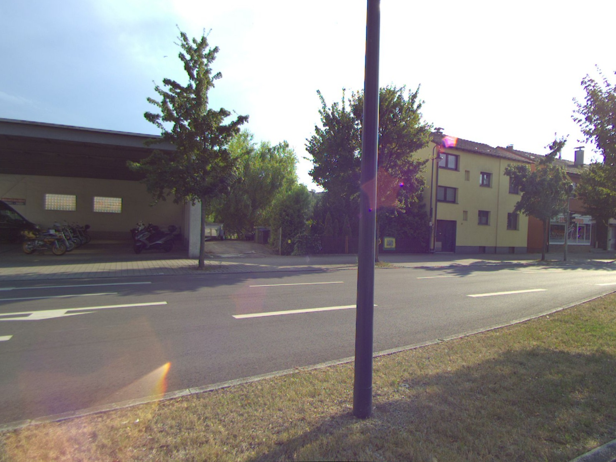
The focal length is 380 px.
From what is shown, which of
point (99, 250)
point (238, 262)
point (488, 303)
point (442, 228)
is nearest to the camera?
point (488, 303)

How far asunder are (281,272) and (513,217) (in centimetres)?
2382

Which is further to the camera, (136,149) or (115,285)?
(136,149)

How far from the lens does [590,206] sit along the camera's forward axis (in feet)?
93.6

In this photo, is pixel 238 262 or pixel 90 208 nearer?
pixel 238 262

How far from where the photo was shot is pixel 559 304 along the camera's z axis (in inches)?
277

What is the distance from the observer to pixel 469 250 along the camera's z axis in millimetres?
26306

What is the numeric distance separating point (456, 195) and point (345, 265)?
13803mm

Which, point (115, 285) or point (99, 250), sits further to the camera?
point (99, 250)

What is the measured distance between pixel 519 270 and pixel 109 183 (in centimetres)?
3195

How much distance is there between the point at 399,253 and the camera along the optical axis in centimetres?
2214

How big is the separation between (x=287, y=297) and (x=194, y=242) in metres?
10.4

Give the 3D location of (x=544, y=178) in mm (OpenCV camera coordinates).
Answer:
(14685, -3102, 22507)

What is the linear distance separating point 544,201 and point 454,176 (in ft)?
19.0

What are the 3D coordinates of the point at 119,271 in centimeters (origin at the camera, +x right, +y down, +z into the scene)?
(-601, 125, 1258)

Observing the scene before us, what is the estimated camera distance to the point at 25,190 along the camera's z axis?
31.5 meters

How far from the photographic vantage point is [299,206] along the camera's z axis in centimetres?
2608

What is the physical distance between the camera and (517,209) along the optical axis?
25.5m

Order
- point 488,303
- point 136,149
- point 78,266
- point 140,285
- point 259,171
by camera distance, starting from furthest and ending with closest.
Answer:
point 259,171 > point 136,149 > point 78,266 > point 140,285 > point 488,303

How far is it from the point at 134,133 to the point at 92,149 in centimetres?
417

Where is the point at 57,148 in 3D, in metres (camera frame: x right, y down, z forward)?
(-11.86, -3.78, 18.93)

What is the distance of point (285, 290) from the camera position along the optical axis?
9.24 m

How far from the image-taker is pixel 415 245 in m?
24.7
